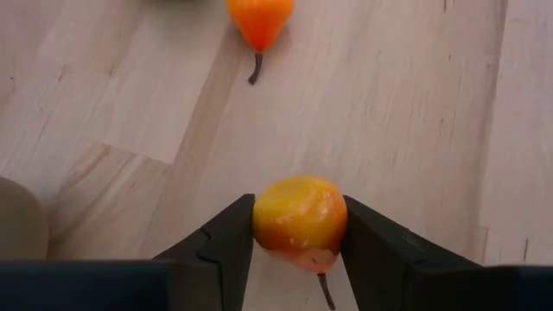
* **point (248, 244) range from camera (centimetres):** 8.5
* **estimated depth of point (20, 34) (centimetres):** 15.0
* **shallower of point (136, 77) and the small yellow-orange fruit at pixel (299, 223):** small yellow-orange fruit at pixel (299, 223)
